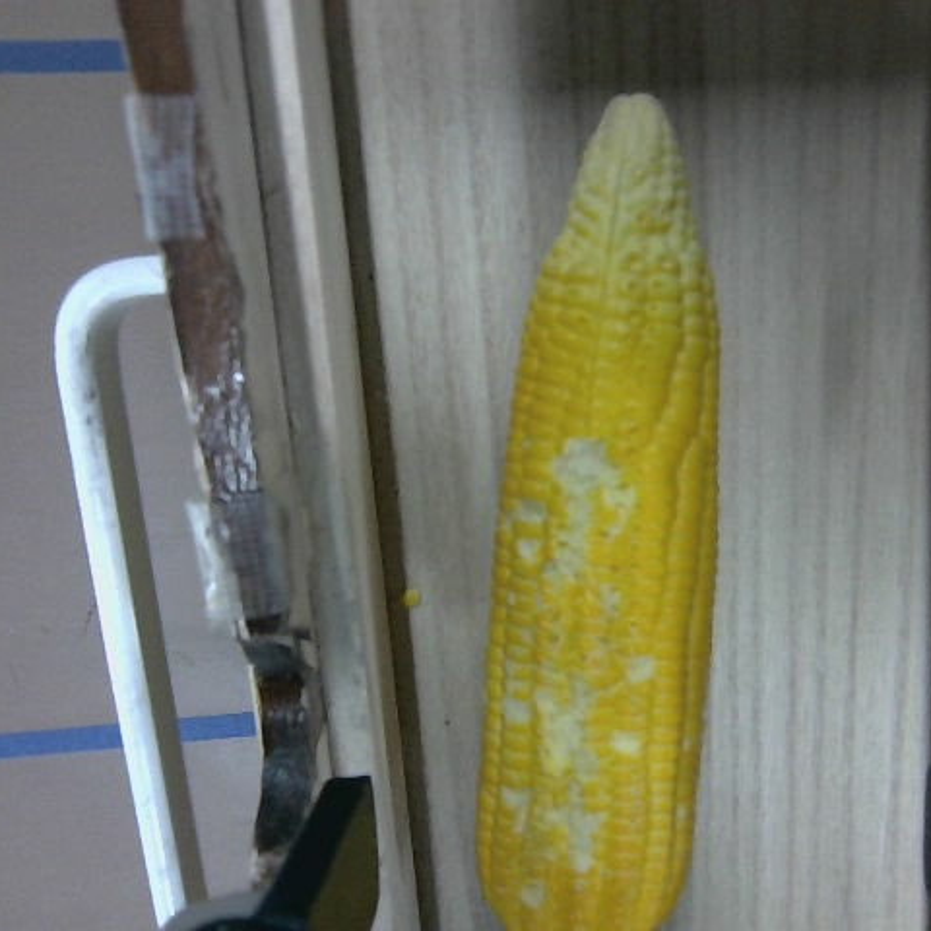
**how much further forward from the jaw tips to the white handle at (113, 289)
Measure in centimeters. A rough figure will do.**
2cm.

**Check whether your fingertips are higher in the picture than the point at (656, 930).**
Yes.

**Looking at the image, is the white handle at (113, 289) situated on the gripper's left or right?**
Left.

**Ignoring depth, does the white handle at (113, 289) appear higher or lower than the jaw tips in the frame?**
Higher.

